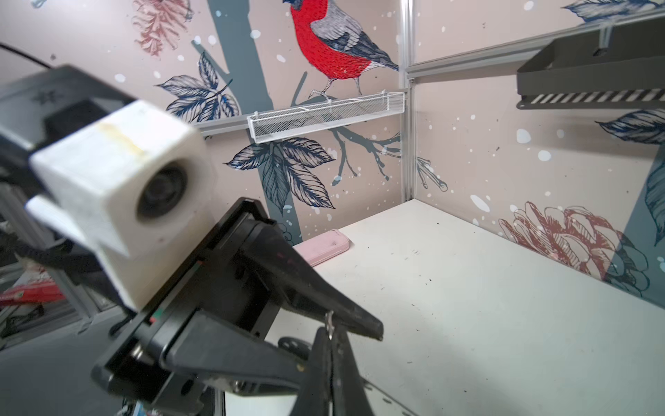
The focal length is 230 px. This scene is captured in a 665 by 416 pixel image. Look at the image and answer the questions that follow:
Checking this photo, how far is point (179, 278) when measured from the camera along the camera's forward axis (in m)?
0.118

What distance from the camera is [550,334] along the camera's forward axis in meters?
0.389

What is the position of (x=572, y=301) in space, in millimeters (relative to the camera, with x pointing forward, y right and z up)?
(434, 448, -170)

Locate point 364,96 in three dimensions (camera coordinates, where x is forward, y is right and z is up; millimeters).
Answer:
(759, 106, 327)

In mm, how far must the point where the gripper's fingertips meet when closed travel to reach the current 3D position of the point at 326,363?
22

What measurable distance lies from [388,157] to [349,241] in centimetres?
34.6

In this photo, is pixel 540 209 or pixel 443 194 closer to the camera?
pixel 540 209

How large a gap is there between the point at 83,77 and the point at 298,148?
0.665 metres

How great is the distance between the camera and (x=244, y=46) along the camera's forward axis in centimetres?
58.7

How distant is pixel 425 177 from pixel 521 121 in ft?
1.123

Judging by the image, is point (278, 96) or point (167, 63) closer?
point (167, 63)

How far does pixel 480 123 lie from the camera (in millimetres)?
637

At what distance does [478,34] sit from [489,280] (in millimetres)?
551

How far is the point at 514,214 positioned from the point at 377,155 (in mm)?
436

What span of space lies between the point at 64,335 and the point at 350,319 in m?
0.793

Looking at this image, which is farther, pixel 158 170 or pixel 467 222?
pixel 467 222

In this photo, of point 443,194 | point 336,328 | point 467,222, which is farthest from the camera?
point 443,194

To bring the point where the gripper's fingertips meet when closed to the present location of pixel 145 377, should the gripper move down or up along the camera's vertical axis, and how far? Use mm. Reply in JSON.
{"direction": "down", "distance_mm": 20}

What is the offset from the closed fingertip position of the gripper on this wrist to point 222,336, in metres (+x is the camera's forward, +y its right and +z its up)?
(0.005, -0.045, -0.002)

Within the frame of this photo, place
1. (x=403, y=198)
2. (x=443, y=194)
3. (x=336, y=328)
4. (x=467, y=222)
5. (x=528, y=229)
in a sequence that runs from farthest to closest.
1. (x=403, y=198)
2. (x=443, y=194)
3. (x=467, y=222)
4. (x=528, y=229)
5. (x=336, y=328)

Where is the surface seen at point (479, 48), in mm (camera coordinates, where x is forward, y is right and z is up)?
(583, 369, 364)

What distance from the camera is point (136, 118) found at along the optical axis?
6.3 cm

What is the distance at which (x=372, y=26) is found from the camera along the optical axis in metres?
0.707

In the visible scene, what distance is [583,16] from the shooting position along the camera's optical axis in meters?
0.422

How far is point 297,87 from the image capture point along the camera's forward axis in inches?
26.29

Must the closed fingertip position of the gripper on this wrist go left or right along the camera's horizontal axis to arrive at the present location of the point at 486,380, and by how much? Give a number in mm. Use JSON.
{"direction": "right", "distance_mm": 230}

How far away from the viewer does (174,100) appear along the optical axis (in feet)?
1.837
